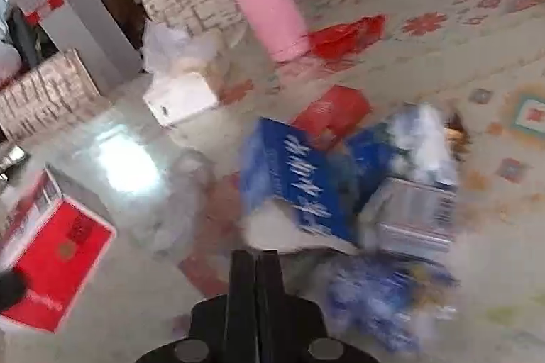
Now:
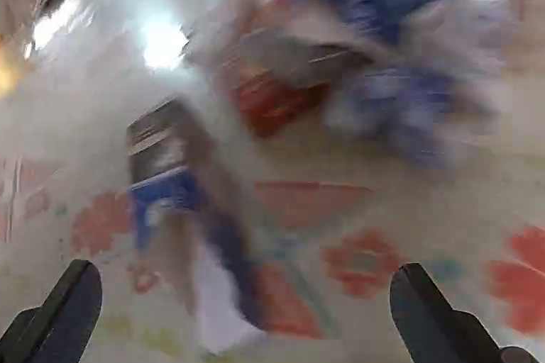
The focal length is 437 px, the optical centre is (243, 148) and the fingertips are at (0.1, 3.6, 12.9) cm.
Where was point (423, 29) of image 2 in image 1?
[379, 220]
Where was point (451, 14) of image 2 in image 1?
[403, 194]
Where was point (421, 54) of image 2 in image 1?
[382, 243]
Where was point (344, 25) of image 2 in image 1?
[303, 227]
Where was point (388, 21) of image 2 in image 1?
[344, 213]
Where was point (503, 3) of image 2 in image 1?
[448, 165]
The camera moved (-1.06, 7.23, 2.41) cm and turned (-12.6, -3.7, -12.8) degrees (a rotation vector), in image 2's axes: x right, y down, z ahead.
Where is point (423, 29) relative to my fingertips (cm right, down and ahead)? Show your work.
Same point in image 1: (379, 220)
Lens distortion: too large to triangulate
Estimated depth ≈ 21.1 cm
Right of the camera ≈ 9.5 cm
Down from the camera ≈ -6.3 cm
Offset = (right, down, depth) - fingertips = (9.5, -6.3, 21.1) - (0.1, 3.6, 12.9) = (9.4, -9.9, 8.2) cm
Between the fingers? no
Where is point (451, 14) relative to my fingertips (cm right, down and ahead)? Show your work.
Same point in image 1: (403, 194)
Lens distortion: too large to triangulate
Estimated depth ≈ 21.6 cm
Right of the camera ≈ 11.6 cm
Down from the camera ≈ -7.5 cm
Offset = (right, down, depth) - fingertips = (11.6, -7.5, 21.6) - (0.1, 3.6, 12.9) = (11.5, -11.1, 8.7) cm
Between the fingers? no
